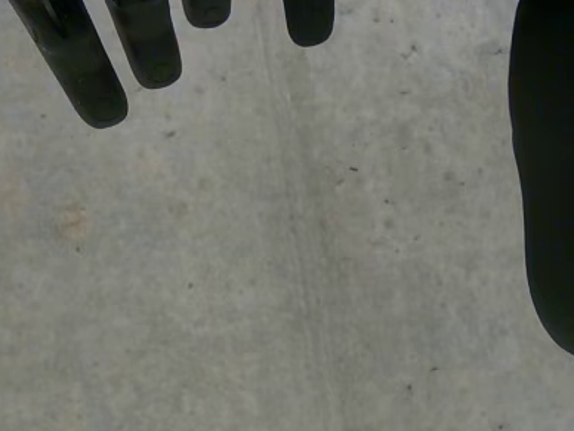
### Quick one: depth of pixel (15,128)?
24.7 inches

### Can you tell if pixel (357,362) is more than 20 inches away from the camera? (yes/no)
Yes

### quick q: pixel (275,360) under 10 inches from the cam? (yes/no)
No

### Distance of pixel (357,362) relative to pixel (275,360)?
3.9 inches

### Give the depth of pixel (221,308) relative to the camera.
25.5 inches

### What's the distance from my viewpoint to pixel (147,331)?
24.7 inches

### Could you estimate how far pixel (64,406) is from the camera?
23.6 inches

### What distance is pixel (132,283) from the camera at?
24.9 inches

